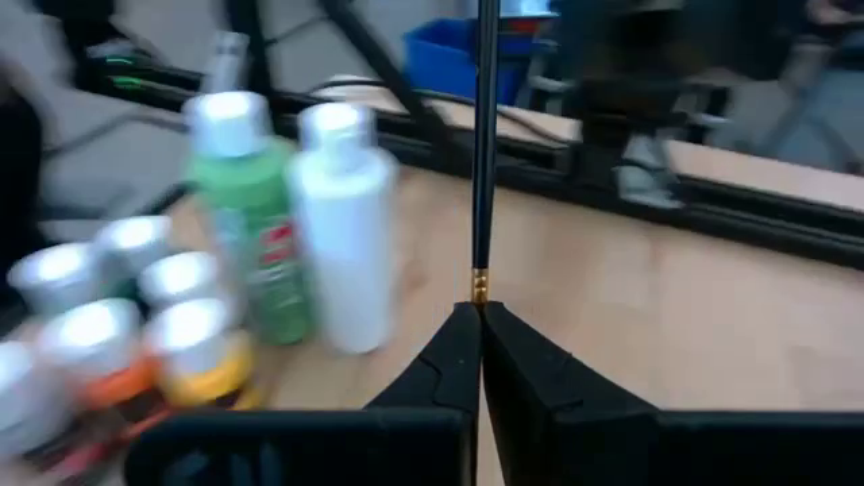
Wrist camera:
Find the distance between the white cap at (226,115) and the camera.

Approx. 7.7 inches

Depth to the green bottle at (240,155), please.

Approx. 8.1 inches

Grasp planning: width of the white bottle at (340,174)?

Approx. 1.8 inches

